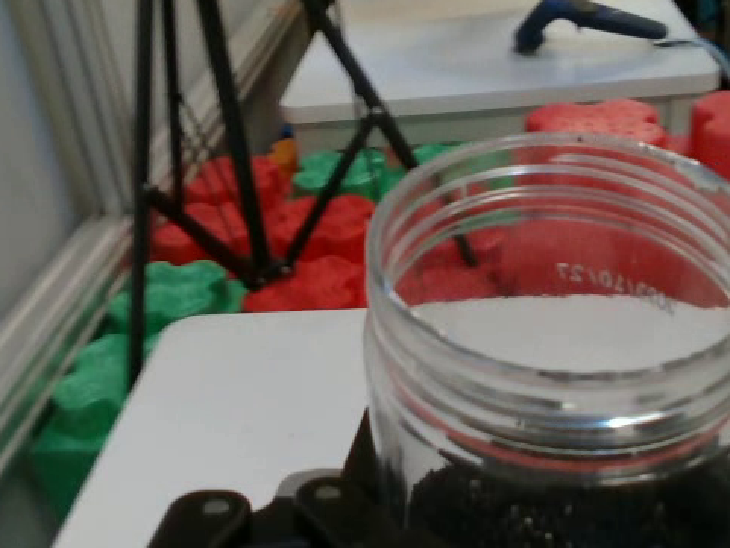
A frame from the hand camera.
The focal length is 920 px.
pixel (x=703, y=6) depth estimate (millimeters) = 2278
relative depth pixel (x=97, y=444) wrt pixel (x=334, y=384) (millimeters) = 126
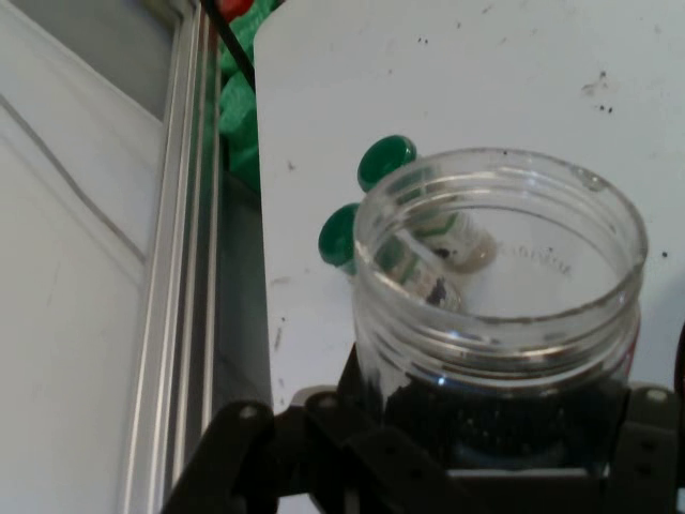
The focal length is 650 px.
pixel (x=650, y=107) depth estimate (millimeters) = 385
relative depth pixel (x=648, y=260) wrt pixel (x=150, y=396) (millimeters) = -252
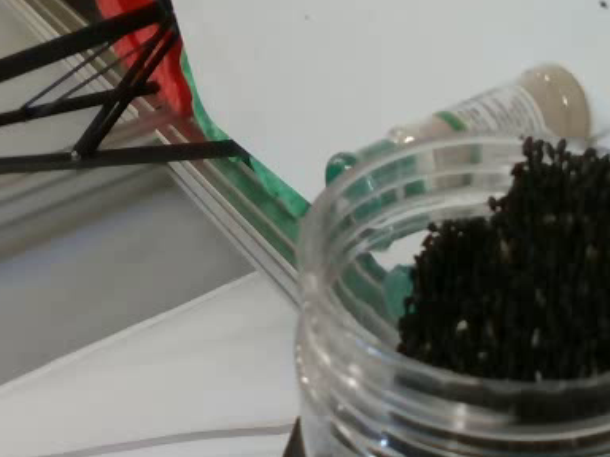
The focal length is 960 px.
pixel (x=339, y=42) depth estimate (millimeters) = 574
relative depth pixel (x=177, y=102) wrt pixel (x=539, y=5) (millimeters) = 786
